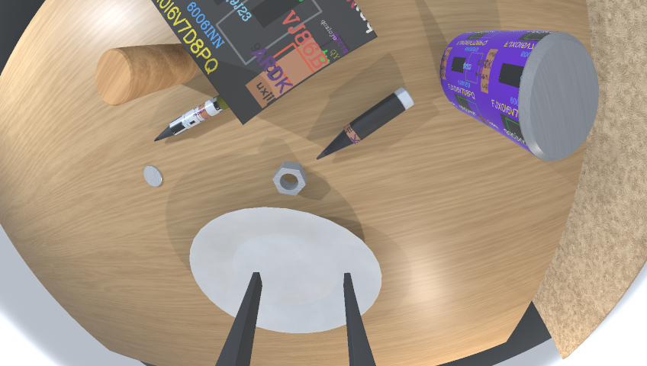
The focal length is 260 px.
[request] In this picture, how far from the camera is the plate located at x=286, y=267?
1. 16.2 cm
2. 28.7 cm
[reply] 2
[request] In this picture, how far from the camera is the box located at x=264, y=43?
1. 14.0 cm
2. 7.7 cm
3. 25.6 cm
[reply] 1
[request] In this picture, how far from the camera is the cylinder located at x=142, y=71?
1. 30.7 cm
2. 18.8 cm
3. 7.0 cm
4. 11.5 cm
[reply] 4
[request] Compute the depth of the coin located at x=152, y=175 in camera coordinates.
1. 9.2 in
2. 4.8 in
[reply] 1
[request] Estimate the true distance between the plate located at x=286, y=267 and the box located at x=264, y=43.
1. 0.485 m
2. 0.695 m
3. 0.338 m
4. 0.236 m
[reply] 4
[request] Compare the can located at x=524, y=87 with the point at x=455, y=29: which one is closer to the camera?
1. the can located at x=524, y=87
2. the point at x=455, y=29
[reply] 1
